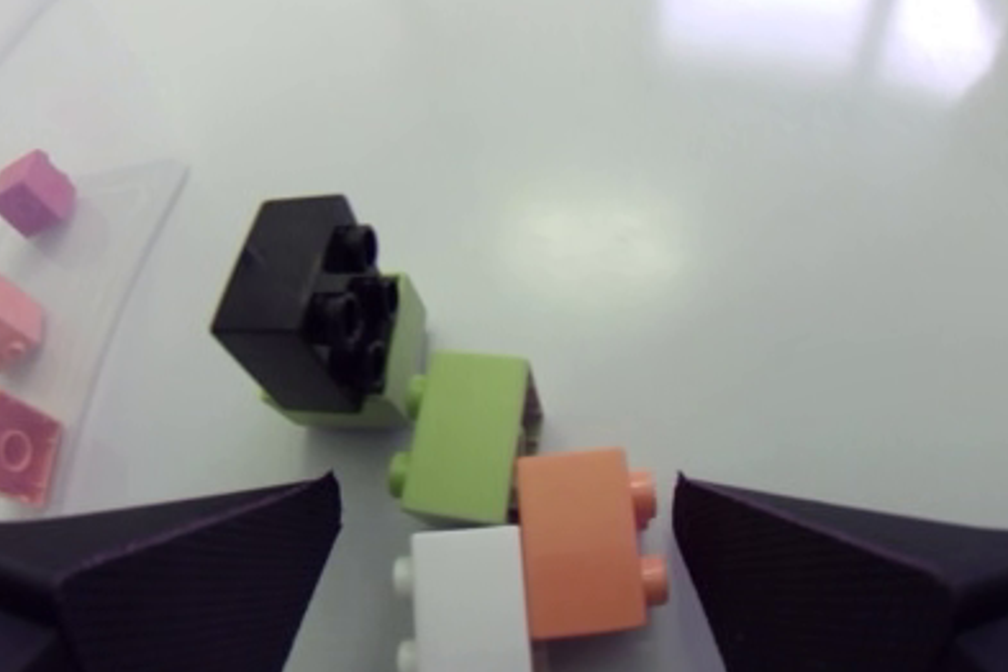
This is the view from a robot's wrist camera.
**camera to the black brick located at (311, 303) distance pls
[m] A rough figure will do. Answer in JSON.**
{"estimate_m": 0.09}

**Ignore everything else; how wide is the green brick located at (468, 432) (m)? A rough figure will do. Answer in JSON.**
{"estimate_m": 0.02}

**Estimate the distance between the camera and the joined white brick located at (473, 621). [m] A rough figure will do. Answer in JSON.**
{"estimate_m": 0.09}

